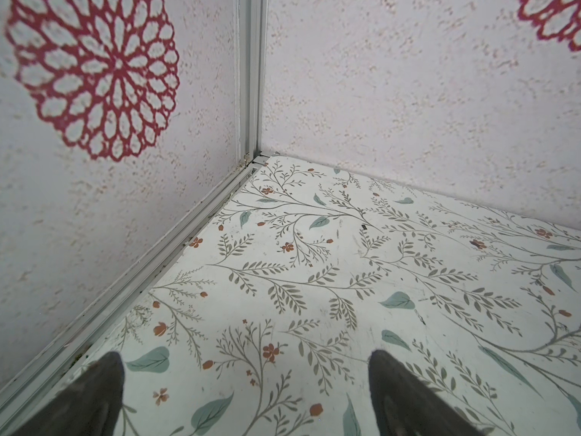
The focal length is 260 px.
Input: distance camera the spot at <157, 254>
In meters, please.
Output: 0.310 m.
Input: Give the depth of the spot at <475, 394> relative to the camera. In meters, please.
Output: 0.210 m.
Input: Check which of the spot at <388, 79> and the spot at <120, 326> is farther from the camera.
Output: The spot at <388, 79>.
Input: what is distance of the spot at <233, 50> to the camera
In meters, please.
Output: 0.390 m.
